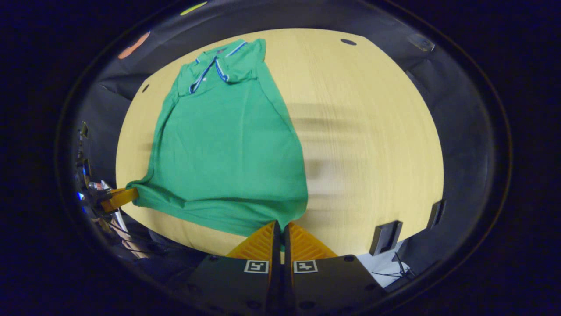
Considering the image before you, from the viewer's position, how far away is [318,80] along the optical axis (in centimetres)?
21.8

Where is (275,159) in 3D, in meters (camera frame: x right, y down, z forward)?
(-0.009, -0.004, 0.202)

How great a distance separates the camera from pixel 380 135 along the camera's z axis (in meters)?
0.190

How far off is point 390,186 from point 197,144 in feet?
1.117

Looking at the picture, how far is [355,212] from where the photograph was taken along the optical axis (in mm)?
179

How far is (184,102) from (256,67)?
0.608 feet

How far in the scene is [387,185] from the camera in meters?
0.177

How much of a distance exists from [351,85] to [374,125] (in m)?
0.102

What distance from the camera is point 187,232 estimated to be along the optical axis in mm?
205

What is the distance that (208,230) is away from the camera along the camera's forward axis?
0.201 m

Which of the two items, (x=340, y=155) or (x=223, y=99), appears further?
(x=223, y=99)

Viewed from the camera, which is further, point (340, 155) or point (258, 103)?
point (258, 103)

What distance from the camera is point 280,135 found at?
0.207 meters

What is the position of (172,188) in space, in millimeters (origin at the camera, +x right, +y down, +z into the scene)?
(-216, 61, 213)

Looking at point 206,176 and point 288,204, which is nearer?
point 288,204

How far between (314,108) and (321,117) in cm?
2.2

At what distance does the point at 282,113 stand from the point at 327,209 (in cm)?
18.0

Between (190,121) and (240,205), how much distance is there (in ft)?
0.681

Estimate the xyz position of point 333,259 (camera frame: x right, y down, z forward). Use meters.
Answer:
(0.032, 0.069, 0.063)

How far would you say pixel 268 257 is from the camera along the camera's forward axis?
0.249ft

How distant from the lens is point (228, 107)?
0.224 metres
